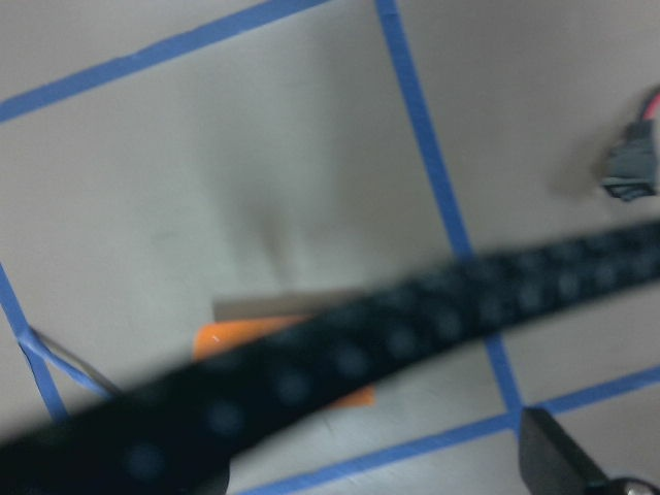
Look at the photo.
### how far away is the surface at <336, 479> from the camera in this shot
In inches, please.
10.5 in or so.

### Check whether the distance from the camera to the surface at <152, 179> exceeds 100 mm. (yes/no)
yes

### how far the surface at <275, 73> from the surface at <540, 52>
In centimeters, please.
They're about 13.0 cm apart.

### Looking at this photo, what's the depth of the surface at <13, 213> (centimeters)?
About 25.1 cm.

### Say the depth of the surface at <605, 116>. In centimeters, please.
It's roughly 23.5 cm from the lens.

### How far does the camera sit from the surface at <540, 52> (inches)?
Roughly 9.1 in.

